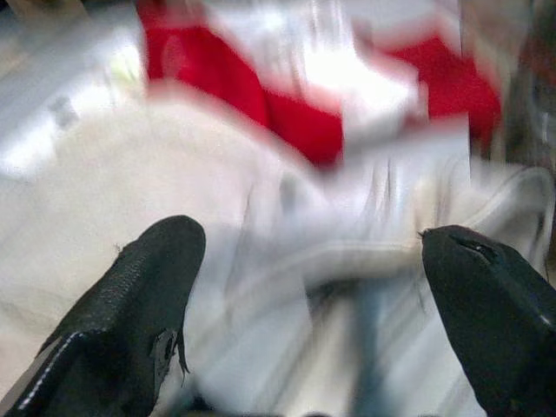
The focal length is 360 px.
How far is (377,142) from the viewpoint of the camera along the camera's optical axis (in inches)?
12.07

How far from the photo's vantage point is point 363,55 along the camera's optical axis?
35.4 centimetres

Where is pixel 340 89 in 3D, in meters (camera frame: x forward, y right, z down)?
(0.320, 0.055, -0.109)

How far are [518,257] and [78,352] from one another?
3.34 inches

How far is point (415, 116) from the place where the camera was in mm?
319

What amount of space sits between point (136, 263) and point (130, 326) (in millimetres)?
13

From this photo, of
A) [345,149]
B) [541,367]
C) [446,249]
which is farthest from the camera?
[345,149]

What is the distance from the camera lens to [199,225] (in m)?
0.10

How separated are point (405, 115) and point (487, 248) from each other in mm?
266

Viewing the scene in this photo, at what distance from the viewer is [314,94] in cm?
31.9

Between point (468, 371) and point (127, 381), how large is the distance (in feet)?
0.24

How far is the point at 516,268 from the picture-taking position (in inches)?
2.77

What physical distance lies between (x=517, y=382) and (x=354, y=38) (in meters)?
0.37

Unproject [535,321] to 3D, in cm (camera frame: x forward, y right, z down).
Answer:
(6.3, 4.5, 2.0)

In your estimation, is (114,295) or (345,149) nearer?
(114,295)

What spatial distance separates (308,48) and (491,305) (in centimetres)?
32.3

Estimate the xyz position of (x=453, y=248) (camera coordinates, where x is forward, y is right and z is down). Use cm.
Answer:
(8.4, 4.1, 0.9)

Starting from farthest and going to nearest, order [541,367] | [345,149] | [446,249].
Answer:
[345,149] → [446,249] → [541,367]

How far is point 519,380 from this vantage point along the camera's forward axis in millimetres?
66

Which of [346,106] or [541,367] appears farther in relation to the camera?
[346,106]

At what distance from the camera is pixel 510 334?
2.69 inches

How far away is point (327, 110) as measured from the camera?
1.022ft
